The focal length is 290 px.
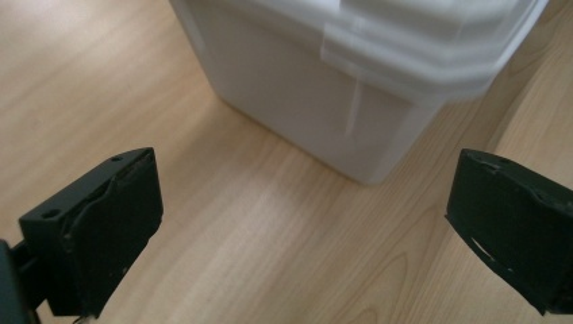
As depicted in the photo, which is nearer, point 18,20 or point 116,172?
point 116,172

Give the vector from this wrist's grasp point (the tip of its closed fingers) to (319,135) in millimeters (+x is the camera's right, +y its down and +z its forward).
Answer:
(11, -19, 76)

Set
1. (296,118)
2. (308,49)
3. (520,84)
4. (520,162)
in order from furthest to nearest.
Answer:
(520,84) > (520,162) > (296,118) > (308,49)

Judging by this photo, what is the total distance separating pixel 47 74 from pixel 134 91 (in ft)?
0.30

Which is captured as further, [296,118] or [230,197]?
[230,197]

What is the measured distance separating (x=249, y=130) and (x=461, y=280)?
0.592 feet

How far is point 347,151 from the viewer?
18.0 centimetres

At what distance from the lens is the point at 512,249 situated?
68mm

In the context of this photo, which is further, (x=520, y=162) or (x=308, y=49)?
(x=520, y=162)

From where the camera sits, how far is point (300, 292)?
0.611 ft

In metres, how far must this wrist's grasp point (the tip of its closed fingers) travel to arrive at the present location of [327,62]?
0.05

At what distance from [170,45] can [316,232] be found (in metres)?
0.22

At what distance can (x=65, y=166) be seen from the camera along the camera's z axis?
233mm

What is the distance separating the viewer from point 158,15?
0.30 metres

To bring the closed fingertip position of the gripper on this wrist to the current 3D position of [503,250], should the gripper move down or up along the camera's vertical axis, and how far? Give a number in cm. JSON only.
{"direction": "down", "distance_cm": 1.9}

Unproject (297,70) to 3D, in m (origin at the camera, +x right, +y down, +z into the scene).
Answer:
(0.006, -0.045, 0.145)

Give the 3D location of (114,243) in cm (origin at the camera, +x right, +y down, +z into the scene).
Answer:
(-3.9, 1.8, 6.6)

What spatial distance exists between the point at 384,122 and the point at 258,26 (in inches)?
2.89

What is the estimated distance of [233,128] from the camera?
0.24 m

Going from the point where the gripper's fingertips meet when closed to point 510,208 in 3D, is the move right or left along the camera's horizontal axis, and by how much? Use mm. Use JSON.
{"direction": "right", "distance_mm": 42}

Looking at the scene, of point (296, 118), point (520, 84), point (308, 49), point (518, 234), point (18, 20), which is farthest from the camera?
point (18, 20)

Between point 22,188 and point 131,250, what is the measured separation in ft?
0.75

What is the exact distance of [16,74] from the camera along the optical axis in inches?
10.90

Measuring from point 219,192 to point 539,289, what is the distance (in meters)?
0.19

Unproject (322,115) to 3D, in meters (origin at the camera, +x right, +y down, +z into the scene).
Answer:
(0.020, -0.026, 0.165)

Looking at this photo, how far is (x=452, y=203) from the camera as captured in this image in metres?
0.09

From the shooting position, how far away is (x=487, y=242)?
7.4 centimetres
